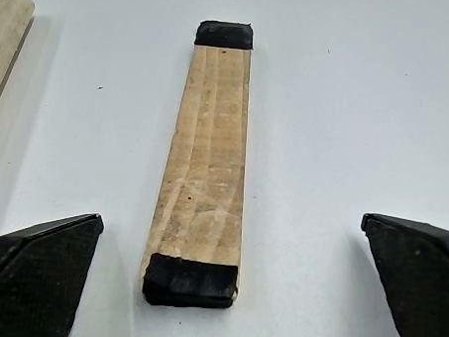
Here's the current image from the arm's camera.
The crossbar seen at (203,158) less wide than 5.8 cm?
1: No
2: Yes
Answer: 2: Yes
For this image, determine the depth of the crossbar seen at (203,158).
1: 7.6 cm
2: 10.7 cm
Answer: 2: 10.7 cm
